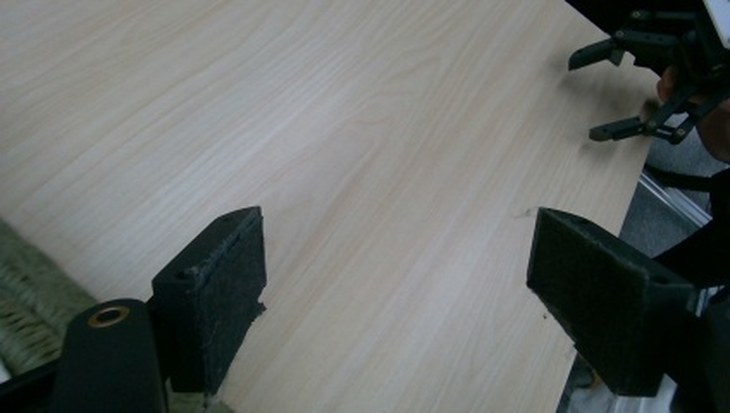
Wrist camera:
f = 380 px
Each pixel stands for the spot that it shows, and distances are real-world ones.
* **distance from the point at column 477, row 255 to the point at column 481, row 117:** 14 centimetres
* **distance from the point at column 341, row 105 to the point at column 284, row 329:** 18 centimetres
* **distance from the point at column 264, row 110 to the point at column 438, row 377:** 23 centimetres
* **camera proximity the point at column 481, row 117 vs the point at column 477, row 255:** The point at column 477, row 255
* **the point at column 505, row 93 depth:** 37 centimetres
* **deeper of the point at column 264, row 110 and the point at column 284, row 329:** The point at column 264, row 110
* **estimated depth of the point at column 341, row 105:** 31 centimetres
